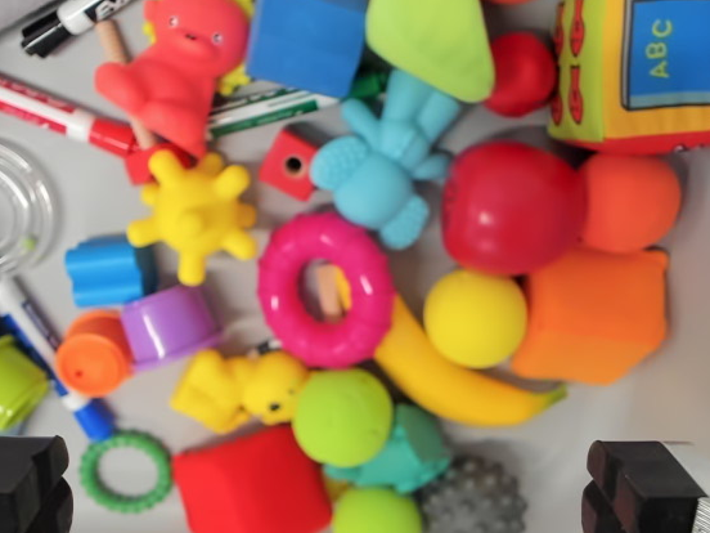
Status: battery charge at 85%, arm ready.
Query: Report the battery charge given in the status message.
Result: 85%
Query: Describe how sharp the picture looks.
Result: Soft and slightly blurry
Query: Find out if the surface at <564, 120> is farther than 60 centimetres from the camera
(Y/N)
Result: N
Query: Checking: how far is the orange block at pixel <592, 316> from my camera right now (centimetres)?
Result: Around 38.7 centimetres
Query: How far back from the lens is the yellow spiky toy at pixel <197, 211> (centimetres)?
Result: Around 35.5 centimetres
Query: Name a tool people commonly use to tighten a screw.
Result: A screwdriver
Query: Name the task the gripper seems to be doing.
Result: Probably picking up or sorting toys
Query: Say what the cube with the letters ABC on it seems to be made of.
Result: It seems to be made of soft fabric.
